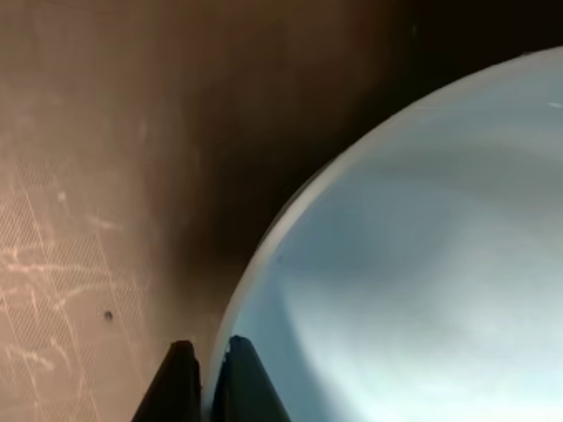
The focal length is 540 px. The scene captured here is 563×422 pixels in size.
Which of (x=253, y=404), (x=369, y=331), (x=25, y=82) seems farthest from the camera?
(x=369, y=331)

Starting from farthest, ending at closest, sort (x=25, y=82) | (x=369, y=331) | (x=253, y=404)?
(x=369, y=331) → (x=25, y=82) → (x=253, y=404)

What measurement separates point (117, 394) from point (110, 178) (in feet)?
0.169

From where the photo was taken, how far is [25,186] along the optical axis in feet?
0.361

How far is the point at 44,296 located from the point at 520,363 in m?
0.112

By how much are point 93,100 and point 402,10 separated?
0.067 m

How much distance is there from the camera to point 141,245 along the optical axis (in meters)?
0.117

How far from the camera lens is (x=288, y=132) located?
11.6 cm

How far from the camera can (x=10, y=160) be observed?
0.108 meters

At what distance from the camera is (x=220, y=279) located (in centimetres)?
12.1

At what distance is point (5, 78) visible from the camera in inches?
4.12

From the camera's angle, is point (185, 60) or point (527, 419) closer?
point (185, 60)

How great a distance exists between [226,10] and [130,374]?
8.4 centimetres

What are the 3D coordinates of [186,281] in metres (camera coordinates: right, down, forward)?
(-0.022, 0.016, 0.120)

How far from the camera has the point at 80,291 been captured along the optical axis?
0.117m

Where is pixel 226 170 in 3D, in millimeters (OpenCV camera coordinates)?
(-12, -9, 116)

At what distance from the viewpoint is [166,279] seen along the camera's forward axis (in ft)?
0.392

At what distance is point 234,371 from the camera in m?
0.082

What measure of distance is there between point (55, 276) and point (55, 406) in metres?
0.032

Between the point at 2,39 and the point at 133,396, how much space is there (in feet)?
0.280

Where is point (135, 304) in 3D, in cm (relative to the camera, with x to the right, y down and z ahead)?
(-3.3, 2.1, 12.0)

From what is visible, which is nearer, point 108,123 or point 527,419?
point 108,123

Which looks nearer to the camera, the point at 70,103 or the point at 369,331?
the point at 70,103
